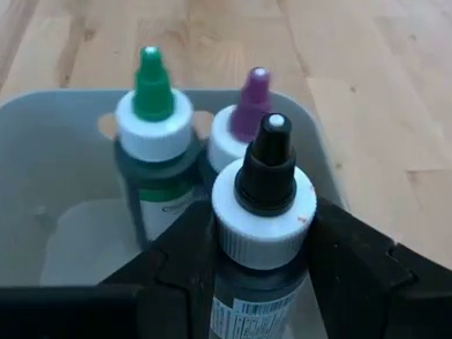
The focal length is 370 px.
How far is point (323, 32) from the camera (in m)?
0.355
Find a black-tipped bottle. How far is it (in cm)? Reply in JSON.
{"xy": [264, 198], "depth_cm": 8.6}
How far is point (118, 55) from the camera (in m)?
0.309
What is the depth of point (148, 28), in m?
0.338
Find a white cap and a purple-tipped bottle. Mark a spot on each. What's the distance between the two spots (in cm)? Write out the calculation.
White cap: at (262, 241), depth: about 8.6 cm
Purple-tipped bottle: at (236, 122), depth: about 12.4 cm
Gap in the image plane: about 3.0 cm
Depth gap = 12.4 - 8.6 = 3.8 cm
Distance = sqrt(gap in the image plane^2 + depth gap^2) = sqrt(3.0^2 + 3.8^2) = 4.8 cm
